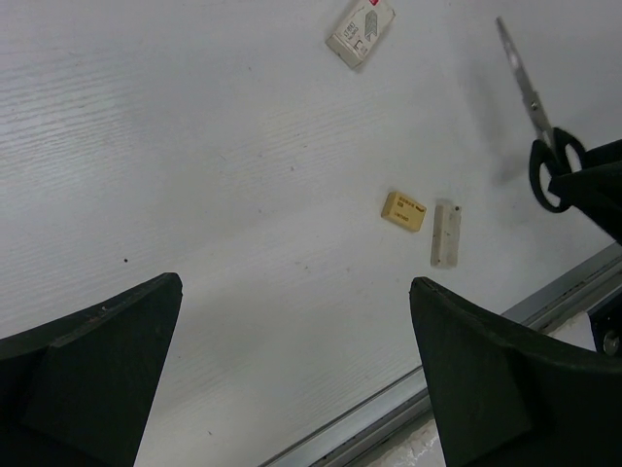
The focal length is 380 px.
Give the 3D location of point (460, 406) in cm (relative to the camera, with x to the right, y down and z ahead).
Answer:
(4.1, 4.5, 10.1)

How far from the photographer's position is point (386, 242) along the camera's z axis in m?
0.310

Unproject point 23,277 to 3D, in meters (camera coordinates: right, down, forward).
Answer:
(-0.161, 0.022, 0.213)

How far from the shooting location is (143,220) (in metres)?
0.238

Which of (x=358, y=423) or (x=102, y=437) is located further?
(x=358, y=423)

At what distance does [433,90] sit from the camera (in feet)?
1.069

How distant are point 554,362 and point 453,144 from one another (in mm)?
302

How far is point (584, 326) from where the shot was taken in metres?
0.411

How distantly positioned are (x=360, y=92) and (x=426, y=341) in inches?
8.83

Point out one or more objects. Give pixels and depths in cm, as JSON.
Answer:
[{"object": "white table", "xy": [194, 146], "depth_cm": 24.9}]

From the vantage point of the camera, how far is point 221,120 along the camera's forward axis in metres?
0.255

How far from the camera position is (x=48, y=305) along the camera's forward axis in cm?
21.8

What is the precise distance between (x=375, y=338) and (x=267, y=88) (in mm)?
209

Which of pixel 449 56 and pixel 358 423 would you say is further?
pixel 449 56

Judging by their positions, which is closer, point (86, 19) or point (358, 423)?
point (86, 19)

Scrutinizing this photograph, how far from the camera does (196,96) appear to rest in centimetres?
24.8

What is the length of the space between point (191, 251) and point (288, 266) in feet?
0.225

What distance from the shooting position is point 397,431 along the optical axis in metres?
0.322
